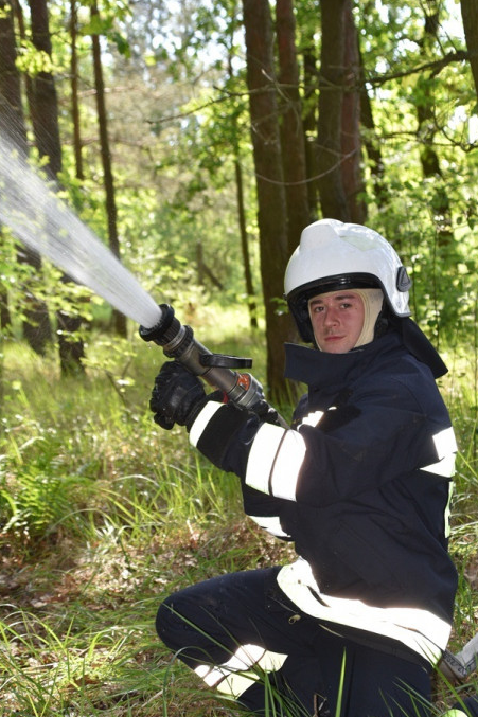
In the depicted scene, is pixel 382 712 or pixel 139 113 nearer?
pixel 382 712

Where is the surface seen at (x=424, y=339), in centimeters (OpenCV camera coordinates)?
(69, -7, 283)

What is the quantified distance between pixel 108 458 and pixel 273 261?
8.21ft

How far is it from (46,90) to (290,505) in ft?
30.0

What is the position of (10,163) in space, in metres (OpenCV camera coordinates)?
(-2.09, -1.78, 6.98)

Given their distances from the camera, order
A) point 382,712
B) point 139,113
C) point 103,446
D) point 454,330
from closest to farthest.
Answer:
point 382,712
point 103,446
point 454,330
point 139,113

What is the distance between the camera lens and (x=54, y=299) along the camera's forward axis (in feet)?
20.4

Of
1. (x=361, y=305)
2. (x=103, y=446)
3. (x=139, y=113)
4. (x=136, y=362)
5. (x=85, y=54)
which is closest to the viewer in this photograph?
(x=361, y=305)

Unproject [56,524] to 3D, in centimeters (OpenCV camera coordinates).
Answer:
(-113, 103, 474)

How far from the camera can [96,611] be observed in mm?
4037

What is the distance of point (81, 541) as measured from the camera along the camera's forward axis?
475cm

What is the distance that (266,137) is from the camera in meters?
6.82

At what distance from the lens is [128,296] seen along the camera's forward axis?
289 cm

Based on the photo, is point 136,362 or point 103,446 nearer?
point 103,446

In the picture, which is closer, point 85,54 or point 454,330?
point 454,330

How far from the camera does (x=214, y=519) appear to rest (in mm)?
4746

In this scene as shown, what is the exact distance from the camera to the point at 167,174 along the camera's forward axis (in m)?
19.8

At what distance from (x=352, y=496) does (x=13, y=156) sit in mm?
5744

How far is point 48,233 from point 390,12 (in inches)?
154

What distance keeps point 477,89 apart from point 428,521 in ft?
7.37

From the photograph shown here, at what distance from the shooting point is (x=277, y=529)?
9.79 ft

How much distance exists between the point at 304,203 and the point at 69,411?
10.6ft

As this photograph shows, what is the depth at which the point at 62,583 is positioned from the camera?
4.37m
